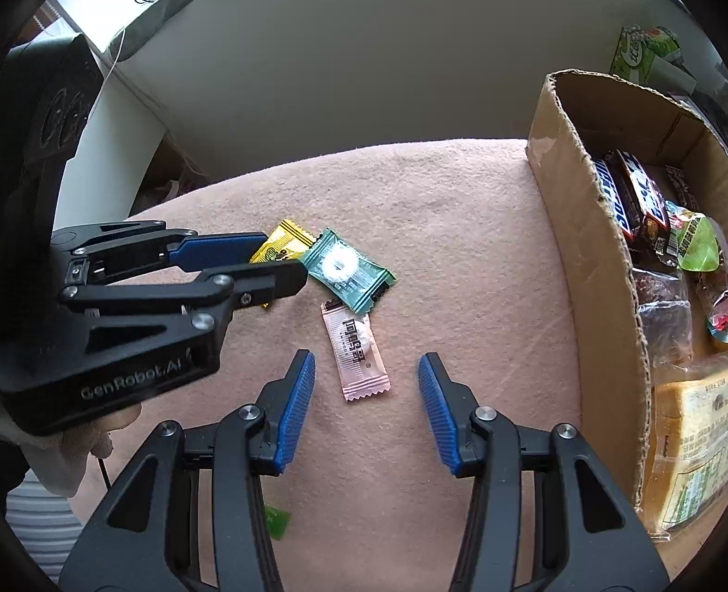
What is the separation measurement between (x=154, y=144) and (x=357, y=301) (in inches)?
29.07

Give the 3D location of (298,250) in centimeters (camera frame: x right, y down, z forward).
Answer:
(-3.5, -2.4, 14.7)

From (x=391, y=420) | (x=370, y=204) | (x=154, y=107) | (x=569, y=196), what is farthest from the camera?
(x=154, y=107)

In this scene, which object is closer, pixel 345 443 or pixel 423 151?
pixel 345 443

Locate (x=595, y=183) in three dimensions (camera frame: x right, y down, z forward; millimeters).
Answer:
(76, -36, 65)

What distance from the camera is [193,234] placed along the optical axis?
12.7 centimetres

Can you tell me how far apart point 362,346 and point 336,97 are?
1.974ft

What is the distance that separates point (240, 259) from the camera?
14.6cm

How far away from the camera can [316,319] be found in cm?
14.2

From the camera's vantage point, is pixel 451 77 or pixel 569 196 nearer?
pixel 569 196

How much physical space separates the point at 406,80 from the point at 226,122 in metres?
0.44

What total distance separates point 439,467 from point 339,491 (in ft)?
0.17

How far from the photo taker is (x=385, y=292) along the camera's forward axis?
0.14 m

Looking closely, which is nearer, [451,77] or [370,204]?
[370,204]

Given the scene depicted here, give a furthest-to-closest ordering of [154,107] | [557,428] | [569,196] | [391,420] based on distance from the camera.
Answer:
[154,107], [391,420], [569,196], [557,428]

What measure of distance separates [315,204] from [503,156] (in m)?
0.12

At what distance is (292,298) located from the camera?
147mm

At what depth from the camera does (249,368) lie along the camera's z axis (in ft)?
0.47

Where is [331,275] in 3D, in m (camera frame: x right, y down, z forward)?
(-0.016, -0.010, 0.140)

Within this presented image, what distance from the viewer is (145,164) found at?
1.573ft

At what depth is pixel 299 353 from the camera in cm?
11.8

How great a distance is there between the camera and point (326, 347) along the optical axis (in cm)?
13.7

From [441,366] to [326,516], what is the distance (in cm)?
10.0
